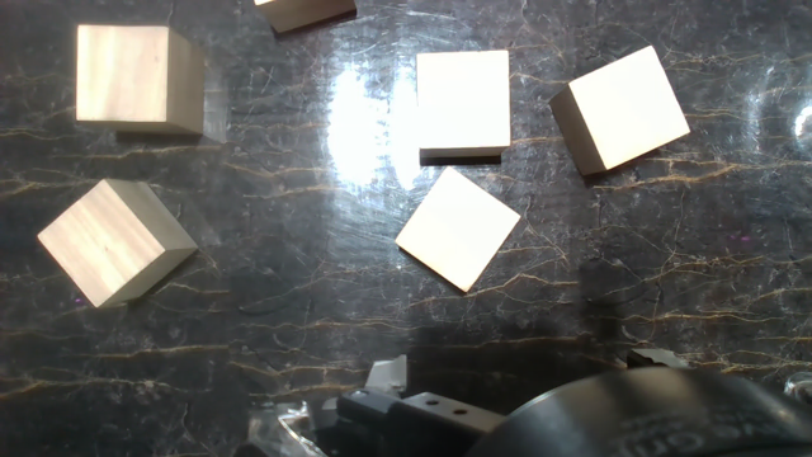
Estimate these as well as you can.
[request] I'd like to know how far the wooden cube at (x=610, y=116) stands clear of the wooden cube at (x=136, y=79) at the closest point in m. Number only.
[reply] 0.246
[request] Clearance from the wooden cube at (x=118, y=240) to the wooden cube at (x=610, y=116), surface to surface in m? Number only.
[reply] 0.268
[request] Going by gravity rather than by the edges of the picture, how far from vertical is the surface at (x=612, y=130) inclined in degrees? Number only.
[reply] 88
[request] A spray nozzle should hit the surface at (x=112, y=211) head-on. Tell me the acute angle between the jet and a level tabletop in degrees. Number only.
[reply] 85
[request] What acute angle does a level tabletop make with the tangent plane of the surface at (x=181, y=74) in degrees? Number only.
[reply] 88
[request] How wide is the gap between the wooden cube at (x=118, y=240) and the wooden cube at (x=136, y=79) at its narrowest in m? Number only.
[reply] 0.033
